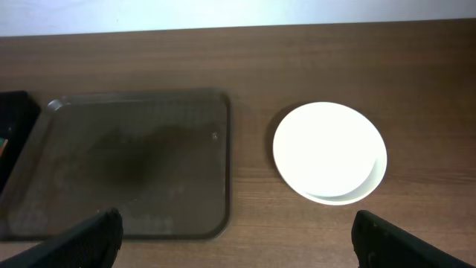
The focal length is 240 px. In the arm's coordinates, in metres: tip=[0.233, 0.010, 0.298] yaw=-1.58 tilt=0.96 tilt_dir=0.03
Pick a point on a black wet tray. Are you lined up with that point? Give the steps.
Black wet tray: pixel (126, 151)
Spot straight below the gripper: (248, 260)
Error right in the picture ~ -0.231 m
Error up in the picture ~ 0.185 m
Picture right, in the arm's axes = (cos(yaw), sin(yaw)) = (cos(-1.58), sin(-1.58)) = (-0.009, -1.000)
Picture up, in the arm's axes = (-sin(yaw), cos(yaw)) = (1.000, -0.009)
Move = error right * picture right + error up * picture up = -0.231 * (-0.009, -1.000) + 0.185 * (1.000, -0.009) = (0.187, 0.229) m
New position = tip + move = (0.233, 0.010) + (0.187, 0.229) = (0.420, 0.239) m
Length of the move = sqrt(0.187**2 + 0.229**2) = 0.296 m
Lined up (within 0.02 m)? 0.296 >= 0.02, so no
